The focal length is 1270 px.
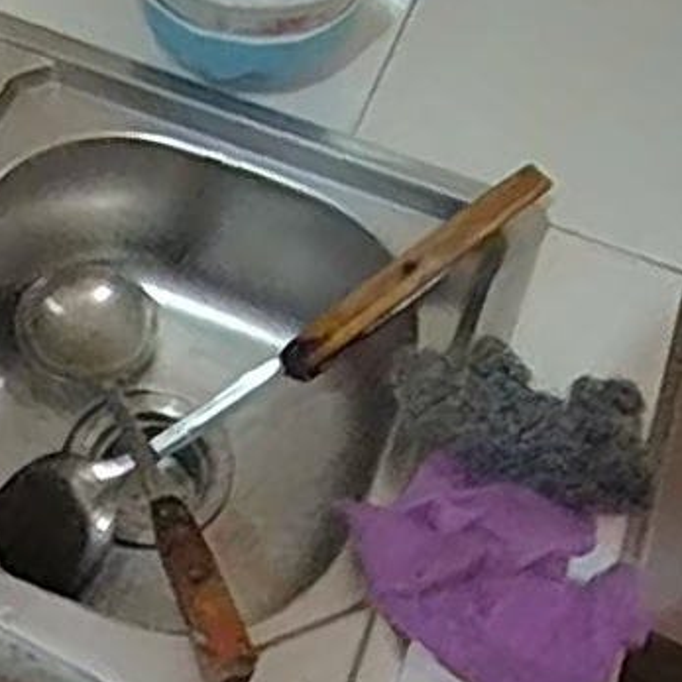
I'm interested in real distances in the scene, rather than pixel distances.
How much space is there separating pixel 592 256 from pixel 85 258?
339 millimetres

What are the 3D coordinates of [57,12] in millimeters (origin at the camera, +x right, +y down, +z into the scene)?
(-191, -222, 841)

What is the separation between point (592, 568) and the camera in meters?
0.663

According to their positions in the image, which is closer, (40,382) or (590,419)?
(590,419)

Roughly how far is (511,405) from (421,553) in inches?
3.75

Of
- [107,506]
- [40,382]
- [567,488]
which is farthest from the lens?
[40,382]

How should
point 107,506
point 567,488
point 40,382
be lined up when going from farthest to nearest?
point 40,382, point 107,506, point 567,488

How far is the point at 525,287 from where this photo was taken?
783 millimetres

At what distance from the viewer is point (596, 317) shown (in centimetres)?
77.8

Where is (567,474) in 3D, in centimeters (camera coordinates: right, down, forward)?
(11.3, 6.8, 66.7)

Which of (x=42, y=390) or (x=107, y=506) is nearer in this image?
(x=107, y=506)

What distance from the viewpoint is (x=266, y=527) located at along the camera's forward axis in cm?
84.0

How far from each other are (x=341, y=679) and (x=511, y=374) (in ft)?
0.622

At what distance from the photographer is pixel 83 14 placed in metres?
0.847

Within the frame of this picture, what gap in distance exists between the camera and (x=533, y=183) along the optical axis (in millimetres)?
718

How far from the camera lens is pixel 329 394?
2.811 feet

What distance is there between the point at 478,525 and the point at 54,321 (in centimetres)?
33.3

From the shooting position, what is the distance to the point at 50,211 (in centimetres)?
85.4

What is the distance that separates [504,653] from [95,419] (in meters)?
0.318

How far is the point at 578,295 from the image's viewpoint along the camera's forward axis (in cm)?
77.6

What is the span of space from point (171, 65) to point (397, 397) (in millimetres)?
270

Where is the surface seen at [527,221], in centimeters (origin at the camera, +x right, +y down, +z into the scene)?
(10.8, -7.1, 76.1)

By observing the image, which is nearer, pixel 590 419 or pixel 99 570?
pixel 590 419
